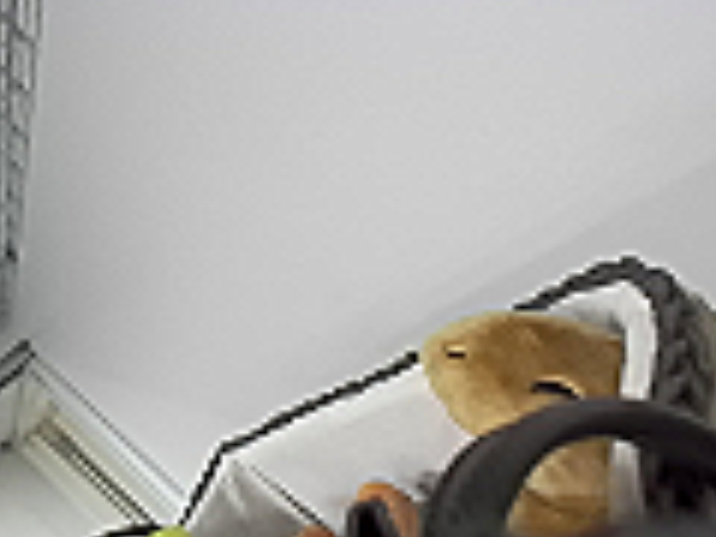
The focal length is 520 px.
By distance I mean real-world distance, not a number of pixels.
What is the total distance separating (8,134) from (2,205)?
233mm

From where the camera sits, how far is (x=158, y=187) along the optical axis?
67.6 cm

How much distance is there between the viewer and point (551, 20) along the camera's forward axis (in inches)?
13.40

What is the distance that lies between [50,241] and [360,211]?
2.395 feet

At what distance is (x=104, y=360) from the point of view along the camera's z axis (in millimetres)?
1171

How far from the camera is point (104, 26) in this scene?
55.0 centimetres

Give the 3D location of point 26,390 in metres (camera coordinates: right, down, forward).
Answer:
(-1.261, 0.466, 1.884)

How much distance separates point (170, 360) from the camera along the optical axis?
0.994 meters

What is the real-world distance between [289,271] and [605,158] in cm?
38.6

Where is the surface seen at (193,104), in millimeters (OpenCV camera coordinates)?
(-178, -177, 552)

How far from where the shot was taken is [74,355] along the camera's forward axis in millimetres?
1261

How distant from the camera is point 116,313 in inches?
39.01

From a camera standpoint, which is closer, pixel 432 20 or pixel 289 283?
pixel 432 20

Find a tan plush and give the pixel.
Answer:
(522, 378)

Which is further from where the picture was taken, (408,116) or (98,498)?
(98,498)

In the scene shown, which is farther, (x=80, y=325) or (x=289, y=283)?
(x=80, y=325)

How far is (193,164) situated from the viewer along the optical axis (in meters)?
0.612

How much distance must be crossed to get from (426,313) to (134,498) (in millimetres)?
2315
